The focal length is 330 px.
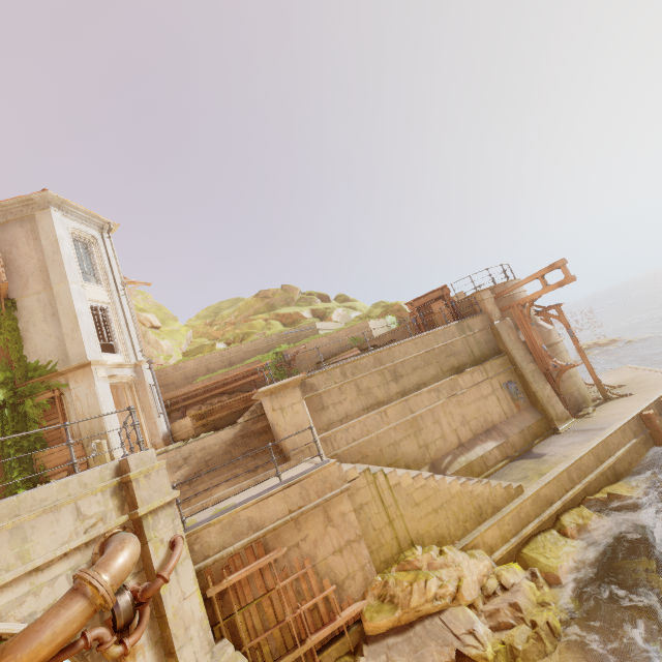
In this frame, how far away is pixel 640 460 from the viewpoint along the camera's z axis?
479 inches

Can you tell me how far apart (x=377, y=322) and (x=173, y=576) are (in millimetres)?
17462

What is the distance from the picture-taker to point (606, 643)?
679 centimetres

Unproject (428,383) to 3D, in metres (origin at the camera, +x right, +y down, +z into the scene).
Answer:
(4.04, 2.16, 13.67)

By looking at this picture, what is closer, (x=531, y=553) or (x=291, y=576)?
(x=291, y=576)

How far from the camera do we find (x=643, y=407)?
43.1 feet

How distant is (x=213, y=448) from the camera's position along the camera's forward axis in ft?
37.5

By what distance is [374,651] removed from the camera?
7.04 metres

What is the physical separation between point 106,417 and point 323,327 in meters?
13.7

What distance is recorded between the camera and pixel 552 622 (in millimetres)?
7262

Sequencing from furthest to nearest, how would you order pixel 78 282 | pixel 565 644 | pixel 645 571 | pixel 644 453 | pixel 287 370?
pixel 287 370 > pixel 78 282 > pixel 644 453 > pixel 645 571 > pixel 565 644

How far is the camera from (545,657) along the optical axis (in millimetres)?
6805

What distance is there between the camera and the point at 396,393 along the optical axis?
13.0 metres

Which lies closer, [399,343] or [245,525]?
[245,525]

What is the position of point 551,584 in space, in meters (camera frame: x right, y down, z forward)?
(5.60, 6.44, 8.40)

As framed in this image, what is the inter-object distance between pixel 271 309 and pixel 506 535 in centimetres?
2723

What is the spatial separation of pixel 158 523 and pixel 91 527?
1.08 m

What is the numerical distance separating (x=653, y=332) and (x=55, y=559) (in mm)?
56795

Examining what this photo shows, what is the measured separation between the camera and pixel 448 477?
32.3 feet

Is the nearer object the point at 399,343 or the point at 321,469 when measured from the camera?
the point at 321,469

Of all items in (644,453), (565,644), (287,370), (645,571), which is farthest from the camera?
(287,370)

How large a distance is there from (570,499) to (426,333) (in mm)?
7359

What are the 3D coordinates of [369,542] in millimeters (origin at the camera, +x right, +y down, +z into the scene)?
(969, 5282, 8266)
